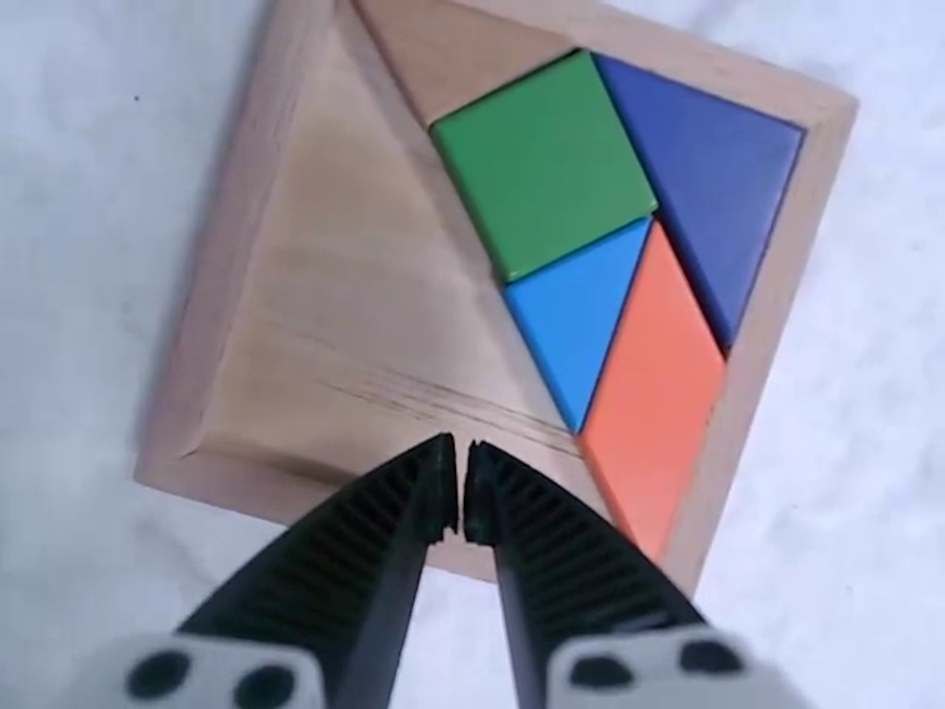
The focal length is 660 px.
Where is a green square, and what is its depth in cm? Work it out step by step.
Position in the image: (545, 161)
Opposite edges: (506, 85), (587, 246)
Apparent span = sqrt((587 - 506)^2 + (246 - 85)^2) = 180 px
Real span ≈ 3.5 cm
Depth = focal length * real span / apparent span = 660 * 3.5 / 180 = 12.8 cm
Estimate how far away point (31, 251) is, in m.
0.136
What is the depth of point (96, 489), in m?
0.139
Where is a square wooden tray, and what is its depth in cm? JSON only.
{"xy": [312, 356], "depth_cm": 14.0}
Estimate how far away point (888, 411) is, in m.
0.152
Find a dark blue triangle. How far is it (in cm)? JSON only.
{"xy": [709, 169], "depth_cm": 13.6}
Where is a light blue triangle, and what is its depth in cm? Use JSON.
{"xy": [583, 310], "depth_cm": 13.5}
